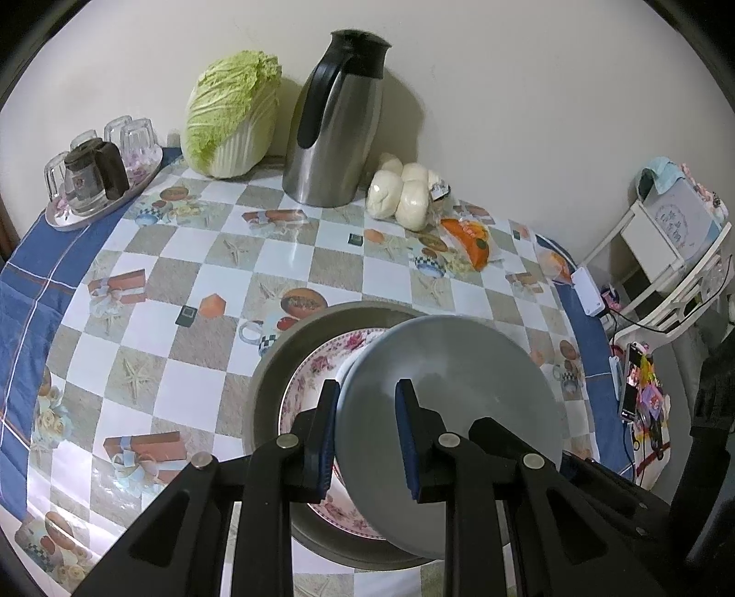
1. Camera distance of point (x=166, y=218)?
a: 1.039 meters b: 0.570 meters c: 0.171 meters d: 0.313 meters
d: 0.313 meters
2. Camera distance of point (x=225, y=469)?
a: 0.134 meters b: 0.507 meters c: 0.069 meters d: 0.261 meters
c: 0.069 meters
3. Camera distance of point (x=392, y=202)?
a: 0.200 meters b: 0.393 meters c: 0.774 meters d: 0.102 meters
b: 0.393 meters
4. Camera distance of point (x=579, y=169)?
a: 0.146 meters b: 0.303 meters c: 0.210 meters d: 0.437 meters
d: 0.437 meters
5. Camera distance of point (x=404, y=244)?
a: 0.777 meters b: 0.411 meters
b: 0.411 meters
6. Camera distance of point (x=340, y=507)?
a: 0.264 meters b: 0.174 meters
b: 0.174 meters
